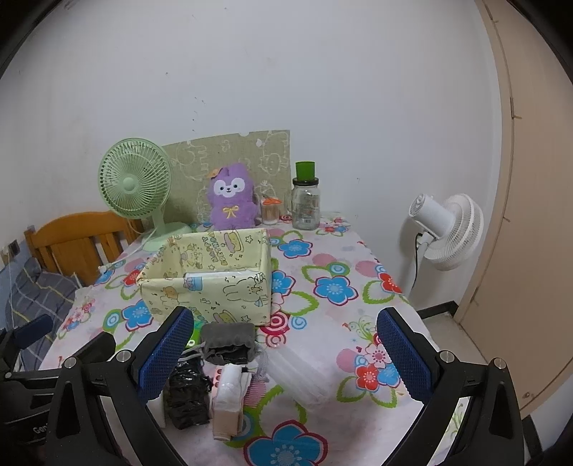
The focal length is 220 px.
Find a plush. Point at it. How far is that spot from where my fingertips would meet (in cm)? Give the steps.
Where the fingertips would meet: pixel (286, 306), depth ~ 12.9 cm
Plush: pixel (229, 194), depth ~ 58.7 cm
Ahead = object depth - fingertip depth = 58.7 - 12.9 = 45.8 cm
Right of the fingertips ~ -15.3 cm
Down from the fingertips ~ -17.7 cm
Distance = sqrt(ahead**2 + right**2 + down**2) = sqrt(45.8**2 + (-15.3)**2 + (-17.7)**2) = 51.4 cm
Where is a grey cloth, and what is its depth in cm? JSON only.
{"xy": [229, 343], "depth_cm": 25.2}
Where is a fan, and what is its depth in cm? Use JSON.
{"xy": [134, 174], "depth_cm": 41.6}
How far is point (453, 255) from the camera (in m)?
0.540
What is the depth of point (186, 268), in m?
0.424
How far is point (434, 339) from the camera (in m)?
0.994
